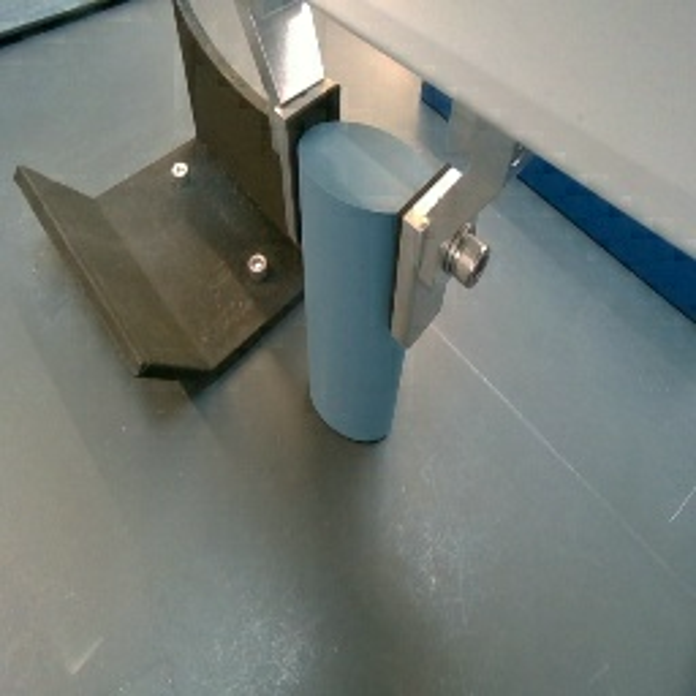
Please determine how far apart the spot at (550, 227) and the post at pixel (368, 191) are.
A: 9.0 centimetres B: 19.1 centimetres C: 2.0 centimetres D: 4.2 centimetres
B: 19.1 centimetres
What depth does the camera see the spot at (341, 254) at?
A: 45.4 centimetres B: 13.1 centimetres C: 24.4 centimetres D: 7.0 centimetres
B: 13.1 centimetres
Estimate the distance between the camera and the post at pixel (368, 191).
A: 6.4 centimetres B: 3.3 centimetres C: 12.2 centimetres
C: 12.2 centimetres
how far is the spot at (577, 140) from the spot at (335, 229) in real life
A: 7.1 centimetres B: 11.7 centimetres
A: 7.1 centimetres
I want to know how far the spot at (441, 259) is from the camera.
A: 11.8 centimetres B: 6.4 centimetres
A: 11.8 centimetres
So how far is the spot at (566, 637) from the spot at (322, 577)?
A: 9.7 centimetres B: 6.5 centimetres
A: 9.7 centimetres
